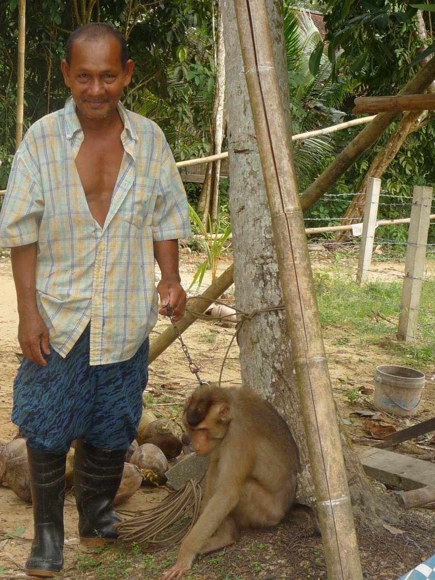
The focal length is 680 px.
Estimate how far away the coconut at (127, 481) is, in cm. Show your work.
Edges: (129, 462), (115, 506)
Actual span ≈ 21.1 cm
Apparent span = √((129 - 115)² + (506 - 462)²) = 46 px
Distance = focal length · actual span / apparent span = 680 · 21.1 / 46 = 311.9 cm
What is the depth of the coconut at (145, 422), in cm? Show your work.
Edges: (153, 412), (135, 438)
Actual span ≈ 17.7 cm
Apparent span = √((153 - 135)² + (438 - 412)²) = 32 px
Distance = focal length · actual span / apparent span = 680 · 17.7 / 32 = 376.1 cm
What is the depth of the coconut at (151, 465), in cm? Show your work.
Edges: (148, 443), (148, 484)
Actual span ≈ 20.5 cm
Apparent span = 484 - 443 = 41 px
Distance = focal length · actual span / apparent span = 680 · 20.5 / 41 = 340.0 cm
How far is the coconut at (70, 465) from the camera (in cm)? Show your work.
Edges: (70, 448), (68, 489)
Actual span ≈ 19.8 cm
Apparent span = √((70 - 68)² + (489 - 448)²) = 41 px
Distance = focal length · actual span / apparent span = 680 · 19.8 / 41 = 328.4 cm
